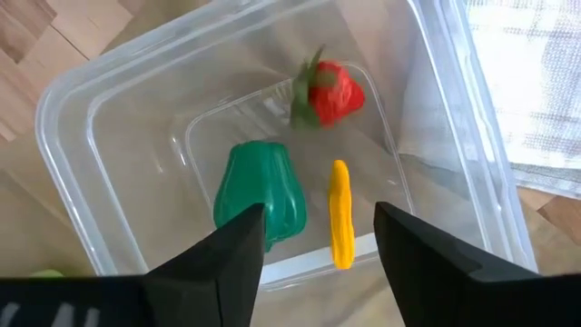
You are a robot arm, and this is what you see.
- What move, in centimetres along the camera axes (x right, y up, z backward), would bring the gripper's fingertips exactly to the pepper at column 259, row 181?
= -2.8, 1.1, -2.7
